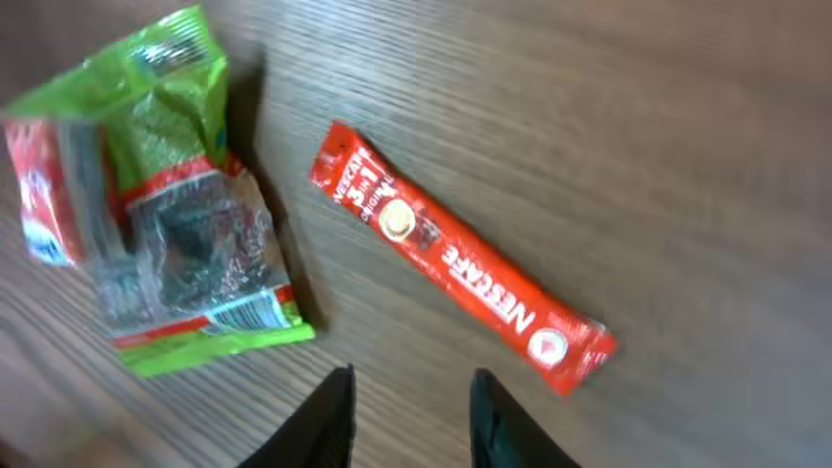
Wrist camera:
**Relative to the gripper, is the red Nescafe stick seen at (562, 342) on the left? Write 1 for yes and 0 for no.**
0

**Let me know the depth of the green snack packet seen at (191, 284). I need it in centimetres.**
I'd say 21 cm.

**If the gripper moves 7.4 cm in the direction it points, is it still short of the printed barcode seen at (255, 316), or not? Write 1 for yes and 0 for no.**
1

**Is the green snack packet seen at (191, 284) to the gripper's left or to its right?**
Should be left.

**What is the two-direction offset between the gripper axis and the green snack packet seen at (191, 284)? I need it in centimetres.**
Go 11 cm to the left and 4 cm down.

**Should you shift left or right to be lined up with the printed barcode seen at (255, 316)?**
That's left.

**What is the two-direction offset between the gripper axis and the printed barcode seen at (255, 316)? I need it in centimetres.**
To line the gripper up with the printed barcode seen at (255, 316) in its own frame, it should move 8 cm to the left and 5 cm down.

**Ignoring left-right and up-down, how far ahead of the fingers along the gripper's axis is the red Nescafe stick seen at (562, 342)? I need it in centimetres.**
About 7 cm.

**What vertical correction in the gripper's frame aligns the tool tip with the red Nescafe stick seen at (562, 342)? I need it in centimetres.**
The up/down offset of the red Nescafe stick seen at (562, 342) from the tool axis, in the gripper's own frame, is 4 cm down.

